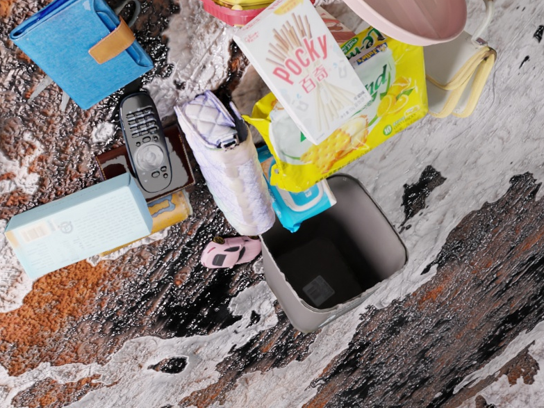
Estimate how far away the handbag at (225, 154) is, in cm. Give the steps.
Opposite edges: (198, 95), (262, 234)
Actual span ~ 20.8 cm
Span in pixels = sqrt((262 - 198)**2 + (234 - 95)**2) = 153 px
Focal length ~ 640 px
Depth = focal length * actual span / span in pixels = 640 * 20.8 / 153 = 87.0 cm
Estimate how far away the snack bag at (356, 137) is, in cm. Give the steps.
Opposite edges: (269, 149), (423, 49)
Actual span ~ 23.2 cm
Span in pixels = sqrt((423 - 269)**2 + (149 - 49)**2) = 184 px
Depth = focal length * actual span / span in pixels = 640 * 23.2 / 184 = 80.7 cm
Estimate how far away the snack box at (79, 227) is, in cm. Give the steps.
Opposite edges: (13, 252), (145, 200)
Actual span ~ 18.3 cm
Span in pixels = sqrt((145 - 13)**2 + (252 - 200)**2) = 142 px
Depth = focal length * actual span / span in pixels = 640 * 18.3 / 142 = 82.5 cm
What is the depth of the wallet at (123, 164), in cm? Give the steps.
Opposite edges: (102, 178), (186, 143)
Actual span ~ 12.3 cm
Span in pixels = sqrt((186 - 102)**2 + (178 - 143)**2) = 91 px
Depth = focal length * actual span / span in pixels = 640 * 12.3 / 91 = 86.5 cm
